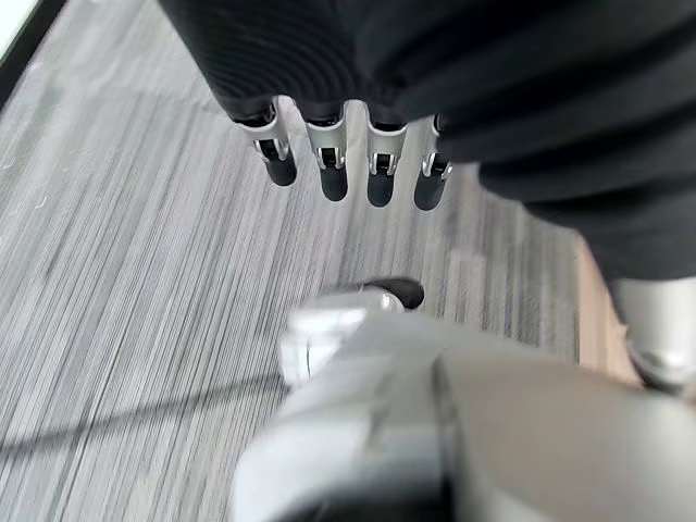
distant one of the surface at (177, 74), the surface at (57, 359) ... The surface at (177, 74)
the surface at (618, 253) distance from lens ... 6.5 cm
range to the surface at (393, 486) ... 9.1 cm
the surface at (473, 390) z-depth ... 9.9 cm
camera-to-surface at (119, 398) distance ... 53.2 cm
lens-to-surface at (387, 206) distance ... 69.7 cm
